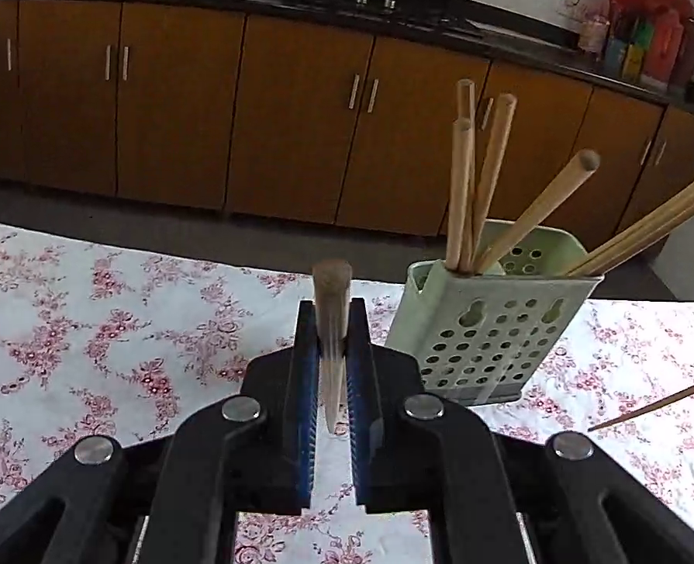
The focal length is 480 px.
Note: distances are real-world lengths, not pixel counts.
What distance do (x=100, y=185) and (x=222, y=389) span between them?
1.371 meters

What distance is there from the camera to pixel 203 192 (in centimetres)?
148.9

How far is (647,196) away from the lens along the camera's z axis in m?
1.666

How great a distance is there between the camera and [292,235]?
1.619 metres

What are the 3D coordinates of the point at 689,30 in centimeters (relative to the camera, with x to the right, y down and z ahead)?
(149.0, -97.6, 143.6)

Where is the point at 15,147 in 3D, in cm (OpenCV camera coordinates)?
(-113.4, -40.7, 130.2)

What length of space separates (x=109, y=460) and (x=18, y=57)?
5.209 feet

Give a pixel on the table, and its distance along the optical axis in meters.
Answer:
(40, 358), 0.309 meters

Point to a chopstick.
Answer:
(333,312)

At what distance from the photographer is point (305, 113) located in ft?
4.428

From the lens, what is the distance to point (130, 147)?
135.4 cm

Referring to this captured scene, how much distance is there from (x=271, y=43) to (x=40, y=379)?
1.171m

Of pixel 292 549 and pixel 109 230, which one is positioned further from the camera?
pixel 109 230

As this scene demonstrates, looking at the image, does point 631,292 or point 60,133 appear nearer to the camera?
point 60,133

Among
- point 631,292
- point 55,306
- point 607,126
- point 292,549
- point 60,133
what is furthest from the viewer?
point 631,292

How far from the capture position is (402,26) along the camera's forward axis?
1208mm

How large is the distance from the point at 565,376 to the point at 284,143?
118.1 centimetres

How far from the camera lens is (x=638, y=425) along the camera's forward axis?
381 millimetres

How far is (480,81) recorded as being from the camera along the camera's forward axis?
4.367 ft
